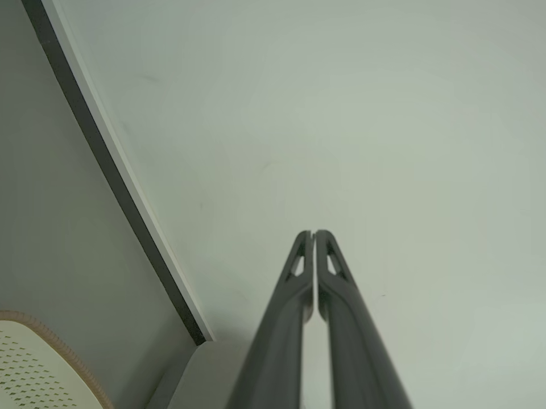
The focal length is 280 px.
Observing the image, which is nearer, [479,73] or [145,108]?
[479,73]

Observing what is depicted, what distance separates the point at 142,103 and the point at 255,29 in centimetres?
27.1

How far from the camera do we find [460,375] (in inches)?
29.71

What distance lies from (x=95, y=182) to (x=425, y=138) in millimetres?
699

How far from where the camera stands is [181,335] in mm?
820

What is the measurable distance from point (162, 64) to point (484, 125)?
63.4 cm

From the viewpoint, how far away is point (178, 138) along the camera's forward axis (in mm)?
617

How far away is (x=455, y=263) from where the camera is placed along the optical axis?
0.616 metres

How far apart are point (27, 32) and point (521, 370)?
57.51 inches

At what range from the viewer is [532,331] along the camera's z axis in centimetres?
64.2

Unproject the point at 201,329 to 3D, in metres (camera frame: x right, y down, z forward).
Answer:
(-0.213, 0.378, 0.842)

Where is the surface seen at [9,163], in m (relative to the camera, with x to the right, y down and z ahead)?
(-0.428, -0.066, 0.485)

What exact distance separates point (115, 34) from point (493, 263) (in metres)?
0.948

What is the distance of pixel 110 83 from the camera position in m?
0.595

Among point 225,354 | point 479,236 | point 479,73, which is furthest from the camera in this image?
point 225,354

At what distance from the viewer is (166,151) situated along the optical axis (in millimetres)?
635

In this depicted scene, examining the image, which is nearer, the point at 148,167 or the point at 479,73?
the point at 479,73

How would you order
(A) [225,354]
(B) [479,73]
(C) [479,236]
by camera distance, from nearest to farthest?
(B) [479,73] < (C) [479,236] < (A) [225,354]

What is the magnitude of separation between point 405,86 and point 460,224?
33.3 centimetres

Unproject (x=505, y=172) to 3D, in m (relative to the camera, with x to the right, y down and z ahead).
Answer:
(0.482, -0.068, 0.515)

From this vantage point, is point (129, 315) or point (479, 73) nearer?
point (479, 73)

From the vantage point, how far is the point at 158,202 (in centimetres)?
69.4

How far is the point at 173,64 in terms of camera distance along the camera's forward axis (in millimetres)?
558
